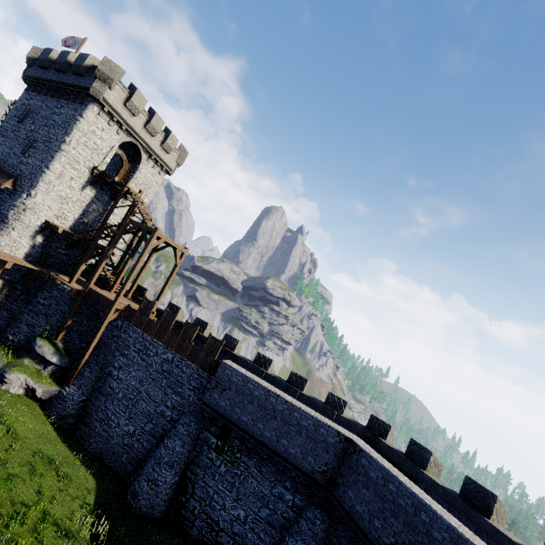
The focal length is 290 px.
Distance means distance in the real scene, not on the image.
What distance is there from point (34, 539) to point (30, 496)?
223cm

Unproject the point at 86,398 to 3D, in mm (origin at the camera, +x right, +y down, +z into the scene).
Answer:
(-12584, 8524, 19038)

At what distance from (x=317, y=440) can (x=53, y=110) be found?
1256 inches

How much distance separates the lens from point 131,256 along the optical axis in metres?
23.0

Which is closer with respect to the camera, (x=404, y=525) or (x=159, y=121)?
(x=404, y=525)

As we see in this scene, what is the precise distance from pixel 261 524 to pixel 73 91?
33463mm

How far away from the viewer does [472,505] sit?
1279cm

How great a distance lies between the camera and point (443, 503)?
13404mm

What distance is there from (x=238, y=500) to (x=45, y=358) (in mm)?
15469

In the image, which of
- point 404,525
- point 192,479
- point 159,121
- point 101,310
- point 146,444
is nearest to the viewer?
point 404,525

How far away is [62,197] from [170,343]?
15.8m

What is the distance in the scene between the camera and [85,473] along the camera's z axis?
1553cm

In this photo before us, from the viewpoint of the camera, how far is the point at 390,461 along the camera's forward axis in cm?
1618

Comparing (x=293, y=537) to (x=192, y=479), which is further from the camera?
(x=192, y=479)

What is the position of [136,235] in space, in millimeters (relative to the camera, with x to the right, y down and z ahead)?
(-11291, -3012, 23685)

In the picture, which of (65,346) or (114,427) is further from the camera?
(65,346)

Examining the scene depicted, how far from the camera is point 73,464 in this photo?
15570 mm

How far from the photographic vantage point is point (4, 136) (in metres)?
25.0

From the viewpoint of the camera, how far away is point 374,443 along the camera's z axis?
1738cm

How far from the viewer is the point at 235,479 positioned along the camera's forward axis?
1554 centimetres

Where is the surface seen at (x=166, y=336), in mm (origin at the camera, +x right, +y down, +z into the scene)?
(-7171, 4330, 19161)

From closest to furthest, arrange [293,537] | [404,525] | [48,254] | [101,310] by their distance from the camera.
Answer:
[404,525] < [293,537] < [101,310] < [48,254]

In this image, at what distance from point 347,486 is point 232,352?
11.1 meters
